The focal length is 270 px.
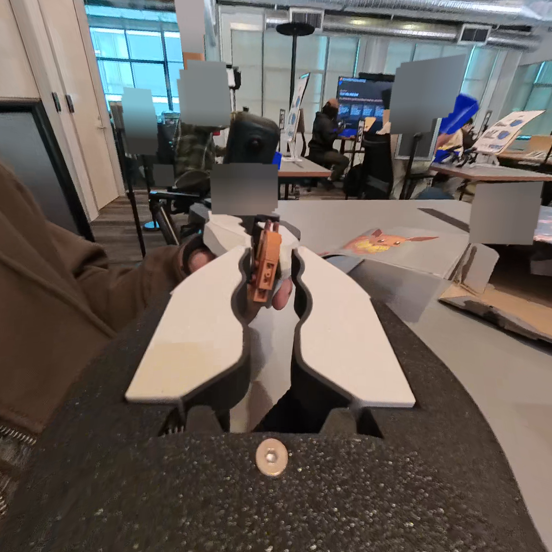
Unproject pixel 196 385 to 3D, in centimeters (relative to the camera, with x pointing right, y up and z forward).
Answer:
(-1.9, -2.6, 6.6)

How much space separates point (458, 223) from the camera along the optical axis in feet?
2.12

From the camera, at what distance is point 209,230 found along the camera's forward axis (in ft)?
0.58

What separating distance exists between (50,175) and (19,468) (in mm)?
625

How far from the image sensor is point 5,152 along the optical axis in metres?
0.52

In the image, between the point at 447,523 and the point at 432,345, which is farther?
the point at 432,345

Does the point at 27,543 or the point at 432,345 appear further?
the point at 432,345

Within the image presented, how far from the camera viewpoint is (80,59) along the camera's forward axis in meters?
2.93

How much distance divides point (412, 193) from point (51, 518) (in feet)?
8.69

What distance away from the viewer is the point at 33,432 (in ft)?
0.61

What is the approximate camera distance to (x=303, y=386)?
0.07 meters

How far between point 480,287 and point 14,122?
33.73 inches

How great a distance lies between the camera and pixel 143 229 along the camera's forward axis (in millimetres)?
2761

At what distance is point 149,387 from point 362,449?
0.05 metres

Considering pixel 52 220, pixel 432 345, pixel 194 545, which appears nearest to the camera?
pixel 194 545

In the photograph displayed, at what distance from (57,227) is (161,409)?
0.44 metres

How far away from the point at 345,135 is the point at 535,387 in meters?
4.45

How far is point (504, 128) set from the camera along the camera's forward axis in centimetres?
237.9

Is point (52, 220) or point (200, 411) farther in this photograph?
point (52, 220)

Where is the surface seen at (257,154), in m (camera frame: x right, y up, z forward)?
(-0.018, 0.112, 0.246)

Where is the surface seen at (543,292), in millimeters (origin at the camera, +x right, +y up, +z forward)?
(368, -21, 381)

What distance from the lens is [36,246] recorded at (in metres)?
0.28

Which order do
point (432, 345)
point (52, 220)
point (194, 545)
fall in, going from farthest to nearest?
point (52, 220) > point (432, 345) > point (194, 545)
